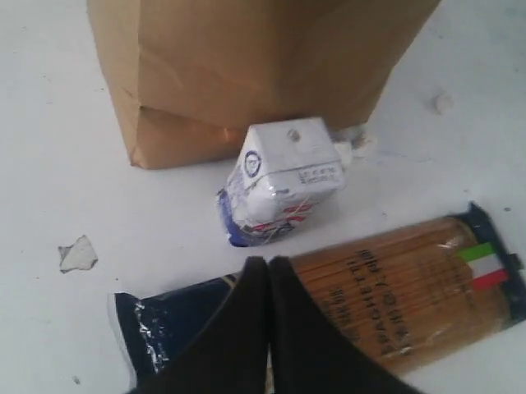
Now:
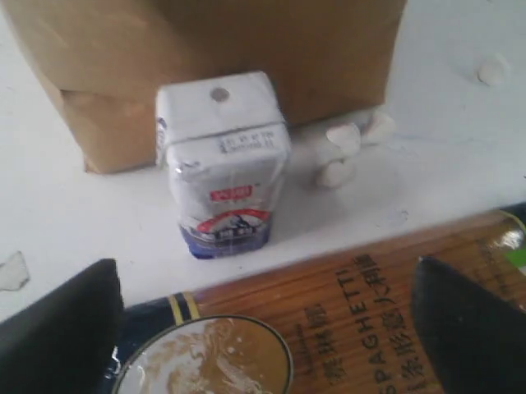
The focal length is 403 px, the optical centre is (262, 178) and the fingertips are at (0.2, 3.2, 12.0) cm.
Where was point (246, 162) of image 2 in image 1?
[317, 190]
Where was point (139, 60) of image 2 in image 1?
[235, 104]
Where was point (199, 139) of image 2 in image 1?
[286, 171]
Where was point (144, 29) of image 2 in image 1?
[255, 89]
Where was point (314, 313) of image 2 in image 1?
[335, 293]
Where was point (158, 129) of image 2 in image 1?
[248, 158]
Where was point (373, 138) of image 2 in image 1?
[362, 153]
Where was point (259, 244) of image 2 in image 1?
[285, 237]
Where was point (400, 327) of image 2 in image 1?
[393, 304]
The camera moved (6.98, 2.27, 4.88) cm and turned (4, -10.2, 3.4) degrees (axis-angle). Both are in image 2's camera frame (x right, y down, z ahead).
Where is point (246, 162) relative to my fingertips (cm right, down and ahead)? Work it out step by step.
Same point in image 1: (317, 190)
Lens distortion: small
With the camera's turn undone = (317, 190) rotated by (-4, 10.2, -3.4) degrees = (395, 214)
Parallax in x = 395 - 246 = 149 px
Pixels from centre = 395 - 262 = 133 px
Depth = (focal length * move right - pixels from centre * move ahead) / parallax = (403 * 6.98 - 133 * 4.88) / 149 = (2812.94 - 649.04) / 149 = 2163.9 / 149 = 14.5 cm
Right of the camera = (x - centre x) * depth / focal length = (246 - 262) * 14.5 / 403 = -0.6 cm
Down from the camera = (y - centre y) * depth / focal length = (162 - 178) * 14.5 / 403 = -0.6 cm
Offset = (right, down, depth) - fingertips = (-0.6, -0.6, 14.5) - (0.2, 3.2, 12.0) = (-0.8, -3.8, 2.5) cm
Between the fingers? no
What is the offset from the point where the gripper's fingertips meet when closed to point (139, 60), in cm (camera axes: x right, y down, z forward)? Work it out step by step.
Same point in image 1: (235, 104)
Lens distortion: small
With the camera's turn undone = (235, 104) rotated by (-4, 10.2, -3.4) degrees = (303, 132)
Parallax in x = 303 - 139 = 164 px
Pixels from centre = 303 - 262 = 41 px
Depth = (focal length * move right - pixels from centre * move ahead) / parallax = (403 * 6.98 - 41 * 4.88) / 164 = (2812.94 - 200.08) / 164 = 2612.86 / 164 = 15.9 cm
Right of the camera = (x - centre x) * depth / focal length = (139 - 262) * 15.9 / 403 = -4.9 cm
Down from the camera = (y - centre y) * depth / focal length = (60 - 178) * 15.9 / 403 = -4.7 cm
Offset = (right, down, depth) - fingertips = (-4.9, -4.7, 15.9) - (0.2, 3.2, 12.0) = (-5.1, -7.9, 3.9) cm
Between the fingers? no
